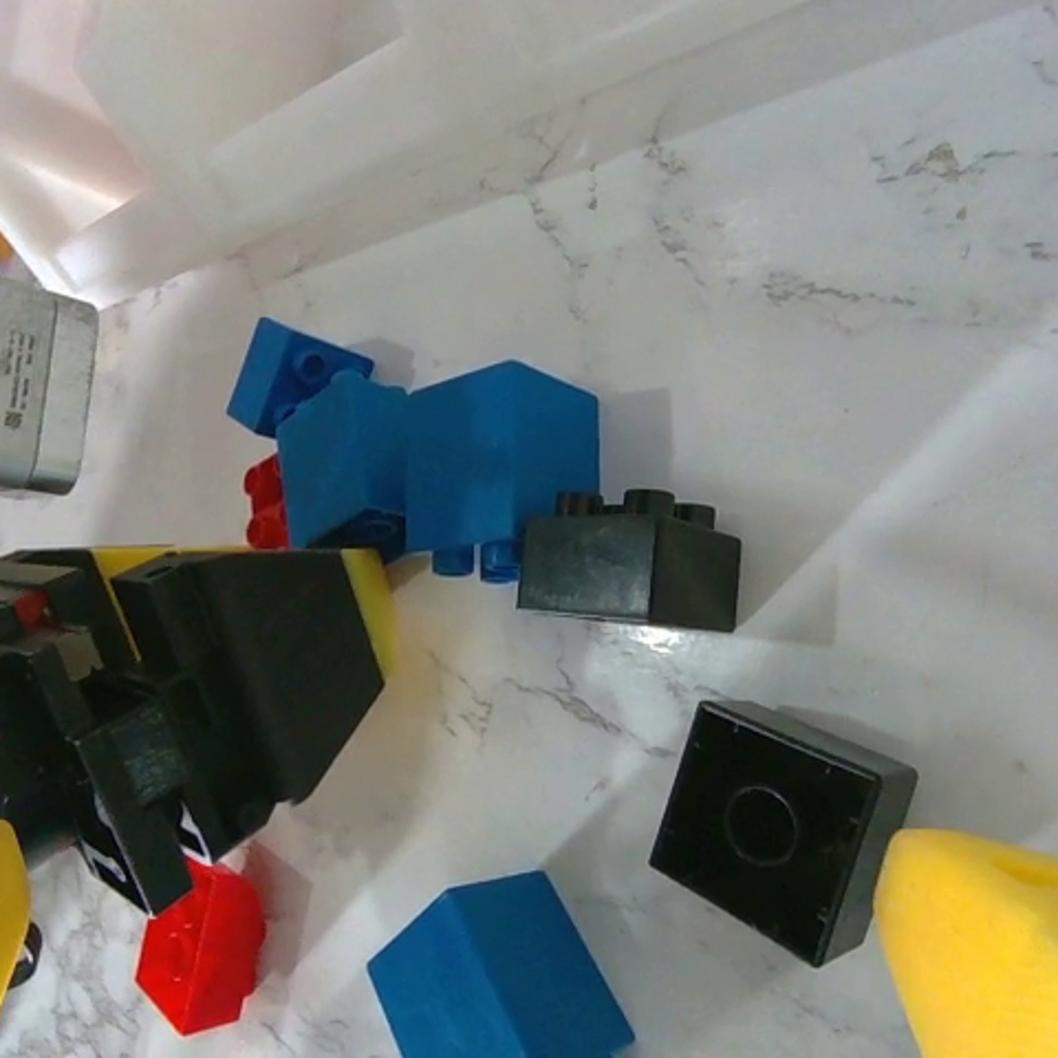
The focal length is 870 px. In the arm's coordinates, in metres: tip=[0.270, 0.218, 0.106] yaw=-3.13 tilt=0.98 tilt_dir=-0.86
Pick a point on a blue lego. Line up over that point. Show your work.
Blue lego: pixel (503, 435)
Where the gripper would land: (754, 833)
Gap right in the image: about -0.042 m
Gap up in the image: about 0.076 m
Image right, in the arm's axes = (cos(yaw), sin(yaw)) = (cos(-3.13), sin(-3.13)) = (-1.000, -0.012)
Image up, in the arm's axes = (-sin(yaw), cos(yaw)) = (0.012, -1.000)
Move = gap right * image right + gap up * image up = -0.042 * (-1.000, -0.012) + 0.076 * (0.012, -1.000) = (0.043, -0.075) m
Goal = tip + move = (0.270, 0.218) + (0.043, -0.075) = (0.313, 0.143) m
Length of the move = sqrt(0.043^2 + (-0.075)^2) = 0.086 m
Lined up to begin with (within 0.02 m)? 0.086 >= 0.02, so no
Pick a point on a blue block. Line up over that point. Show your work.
Blue block: pixel (488, 975)
Where the gripper would land: (754, 833)
Gap right in the image: about -0.051 m
Gap up in the image: about -0.028 m
Image right, in the arm's axes = (cos(yaw), sin(yaw)) = (cos(-3.13), sin(-3.13)) = (-1.000, -0.012)
Image up, in the arm's axes = (-sin(yaw), cos(yaw)) = (0.012, -1.000)
Move = gap right * image right + gap up * image up = -0.051 * (-1.000, -0.012) + (-0.028) * (0.012, -1.000) = (0.051, 0.029) m
Goal = tip + move = (0.270, 0.218) + (0.051, 0.029) = (0.321, 0.247) m
Length of the move = sqrt(0.051^2 + 0.029^2) = 0.059 m
Lined up to begin with (within 0.02 m)? 0.059 >= 0.02, so no
